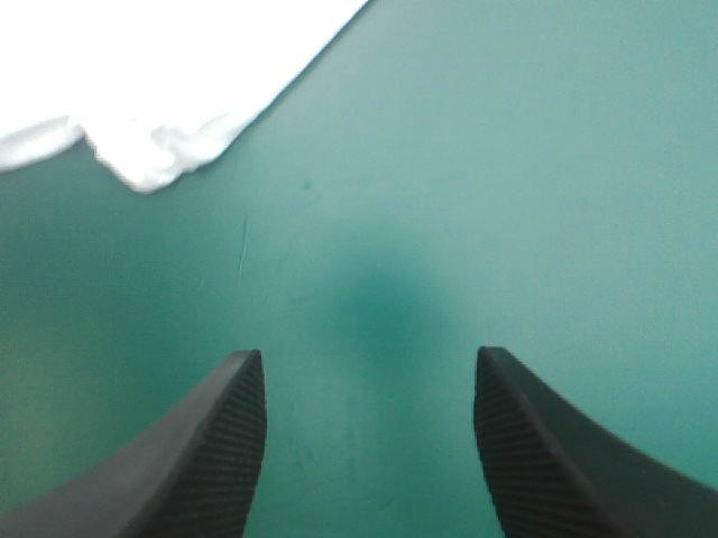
What's the 3D distance point <212, 179> to point <184, 450>?
A. 0.457 m
B. 0.213 m
C. 2.101 m
D. 0.980 m
=> B. 0.213 m
What's the camera's distance to point <184, 450>?
A. 0.027 m
B. 0.080 m
C. 0.046 m
D. 0.139 m
=> B. 0.080 m
So how far away from us is point <127, 472> in this picture?
A. 0.123 m
B. 0.335 m
C. 0.203 m
D. 0.075 m
=> D. 0.075 m
